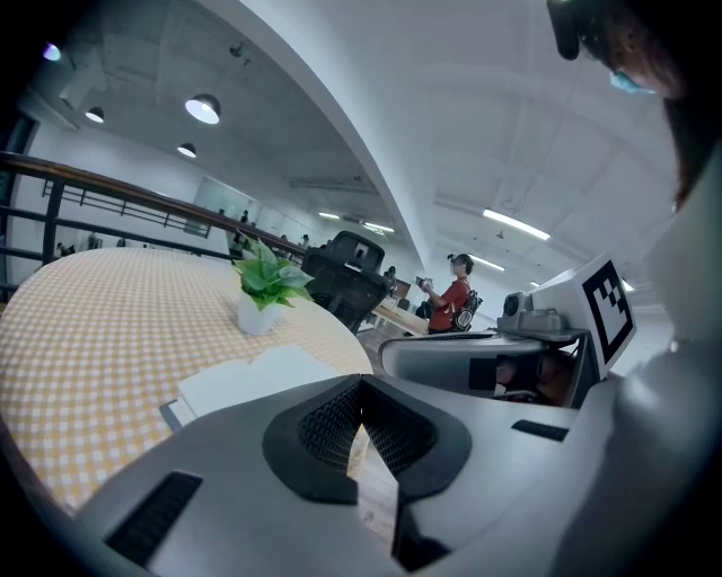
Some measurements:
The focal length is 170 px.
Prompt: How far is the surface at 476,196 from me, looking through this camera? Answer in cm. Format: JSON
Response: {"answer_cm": 304.8}

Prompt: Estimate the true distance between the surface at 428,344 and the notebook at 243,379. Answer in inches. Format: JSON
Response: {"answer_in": 10.8}

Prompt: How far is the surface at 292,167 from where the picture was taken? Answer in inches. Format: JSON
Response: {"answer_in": 173.9}

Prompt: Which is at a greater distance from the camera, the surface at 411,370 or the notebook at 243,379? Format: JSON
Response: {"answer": "notebook at 243,379"}

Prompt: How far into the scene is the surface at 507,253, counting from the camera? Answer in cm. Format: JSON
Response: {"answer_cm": 411.8}

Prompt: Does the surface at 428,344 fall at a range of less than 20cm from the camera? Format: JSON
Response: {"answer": true}

